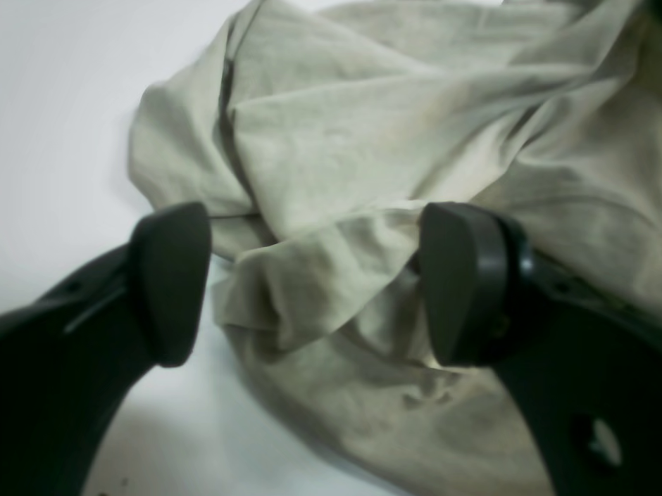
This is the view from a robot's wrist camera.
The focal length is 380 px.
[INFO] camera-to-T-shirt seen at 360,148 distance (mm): 229
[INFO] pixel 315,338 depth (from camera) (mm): 185
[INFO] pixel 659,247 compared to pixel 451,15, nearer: pixel 659,247
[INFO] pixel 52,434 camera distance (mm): 64
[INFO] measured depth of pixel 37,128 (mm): 283
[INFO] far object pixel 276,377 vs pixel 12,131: pixel 12,131
